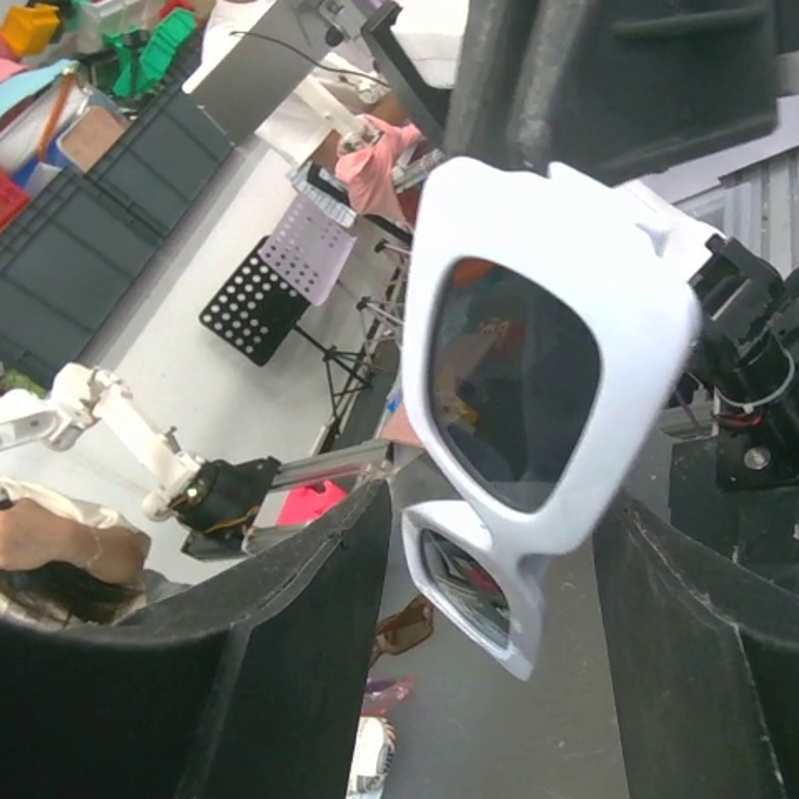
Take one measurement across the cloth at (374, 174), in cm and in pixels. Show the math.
True size ≈ 19.5 cm
Edge pixels: (367, 213), (385, 122)
Apparent size = sqrt((385 - 367)^2 + (213 - 122)^2) = 93 px
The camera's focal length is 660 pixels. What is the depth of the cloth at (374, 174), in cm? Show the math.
Distance = focal length * true size / apparent size = 660 * 19.5 / 93 = 138.4 cm
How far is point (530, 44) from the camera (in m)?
0.10
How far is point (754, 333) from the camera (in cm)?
47.4
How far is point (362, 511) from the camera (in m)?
0.12
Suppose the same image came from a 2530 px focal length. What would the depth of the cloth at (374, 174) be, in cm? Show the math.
Distance = focal length * true size / apparent size = 2530 * 19.5 / 93 = 530.5 cm
